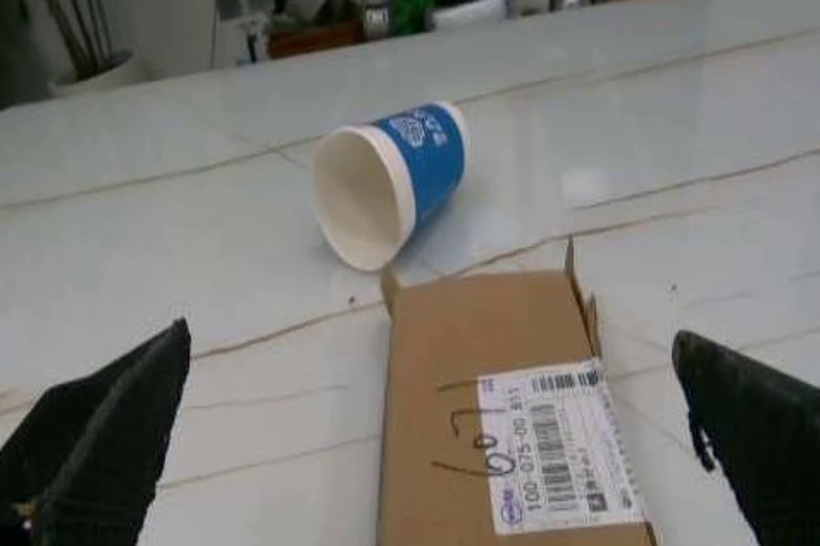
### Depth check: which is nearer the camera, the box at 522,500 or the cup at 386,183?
The box.

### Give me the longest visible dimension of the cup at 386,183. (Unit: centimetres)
About 11.8 centimetres.

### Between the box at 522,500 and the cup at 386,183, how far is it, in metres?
About 0.230 metres.

